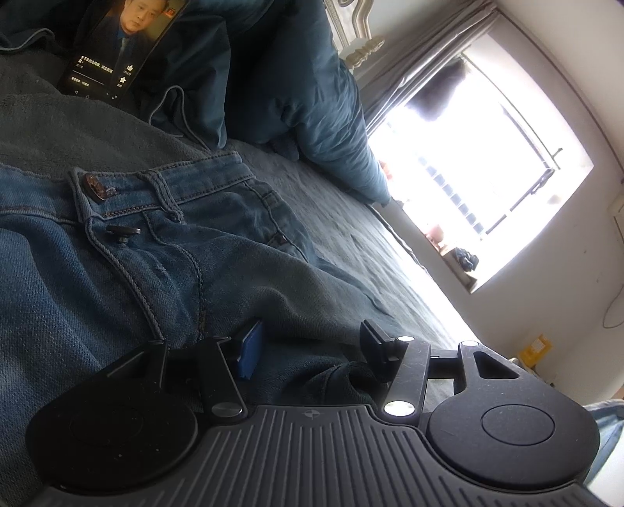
The spot at pixel x=167, y=179 is how far from the camera? No need to be exact. Answer in a sentence.
The spot at pixel x=167, y=179 sits about 169 mm away.
Estimate the distance between the camera and the spot at pixel x=274, y=202. No need to be exact. Tell me briefly.
Roughly 255 mm from the viewpoint.
i need the depth for the spot at pixel x=110, y=211
No need to be exact. Tell me briefly.
117 mm from the camera.
